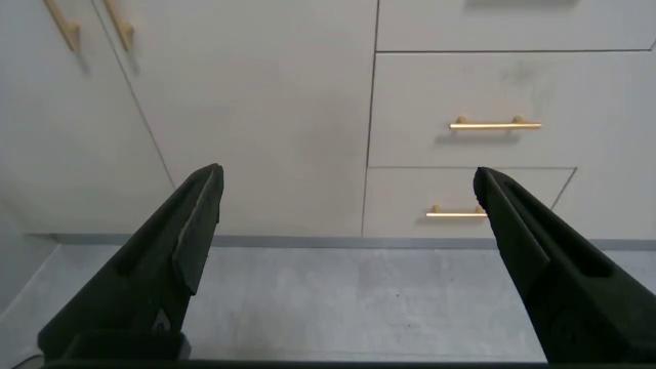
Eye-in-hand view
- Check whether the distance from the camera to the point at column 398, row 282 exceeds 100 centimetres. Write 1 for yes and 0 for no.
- 0
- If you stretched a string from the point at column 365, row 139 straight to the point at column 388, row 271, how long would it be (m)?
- approximately 0.352 metres
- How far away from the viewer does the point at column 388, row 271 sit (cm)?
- approximately 77.5 centimetres
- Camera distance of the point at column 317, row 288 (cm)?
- approximately 75.1 centimetres
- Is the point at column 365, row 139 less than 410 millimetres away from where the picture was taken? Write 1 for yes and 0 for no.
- 0
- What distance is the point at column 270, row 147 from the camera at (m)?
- approximately 0.587 metres
